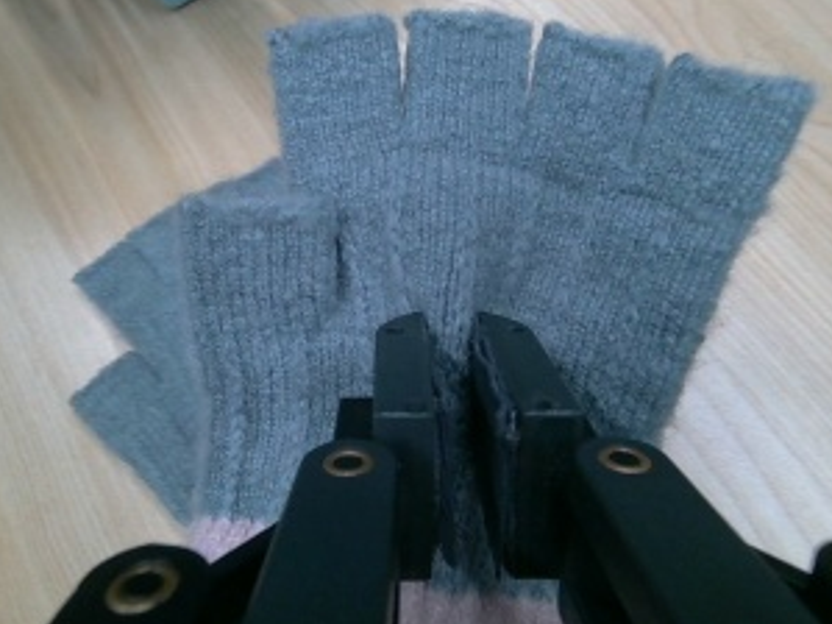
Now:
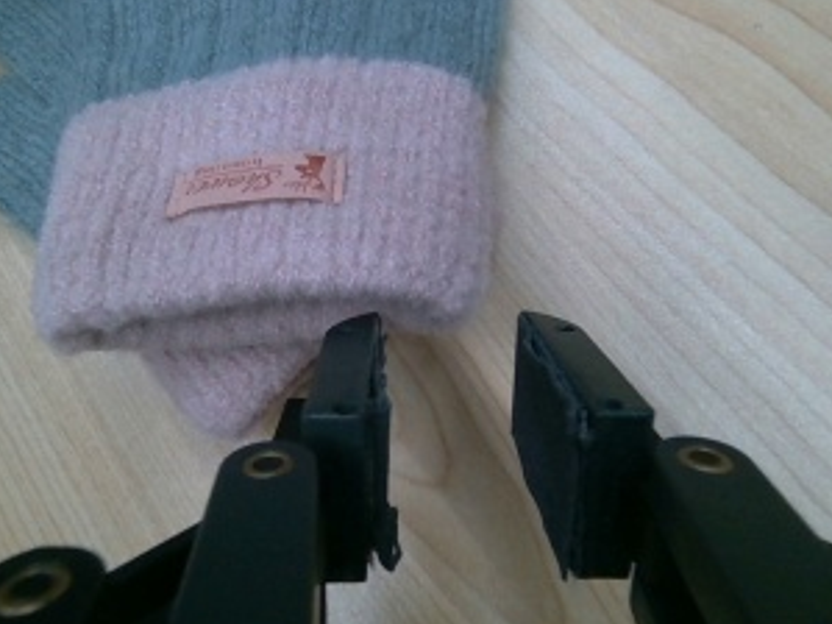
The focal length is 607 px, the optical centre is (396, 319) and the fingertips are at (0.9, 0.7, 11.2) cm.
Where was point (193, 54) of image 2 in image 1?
[272, 351]
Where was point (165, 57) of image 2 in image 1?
[249, 359]
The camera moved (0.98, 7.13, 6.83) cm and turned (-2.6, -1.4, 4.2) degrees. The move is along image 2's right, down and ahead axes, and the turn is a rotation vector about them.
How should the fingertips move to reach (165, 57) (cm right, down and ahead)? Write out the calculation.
Same point in image 1: (249, 359)
Lens distortion: small
Without the rotation = (249, 359) rotated by (2.6, 1.4, -4.2) degrees = (267, 341)
Parallax in y = 341 - 57 = 284 px
Pixels from centre = 341 - 319 = 22 px
Depth = (focal length * move down - pixels from centre * move ahead) / parallax = (607 * 7.13 - 22 * 6.83) / 284 = (4327.91 - 150.26) / 284 = 4177.65 / 284 = 14.7 cm
Right of the camera = (x - centre x) * depth / focal length = (165 - 396) * 14.7 / 607 = -5.6 cm
Down from the camera = (y - centre y) * depth / focal length = (57 - 319) * 14.7 / 607 = -6.3 cm
From the fingertips = (right, down, depth) - fingertips = (-5.6, -6.3, 14.7) - (0.9, 0.7, 11.2) = (-6.5, -7.0, 3.5) cm
Between the fingers? no
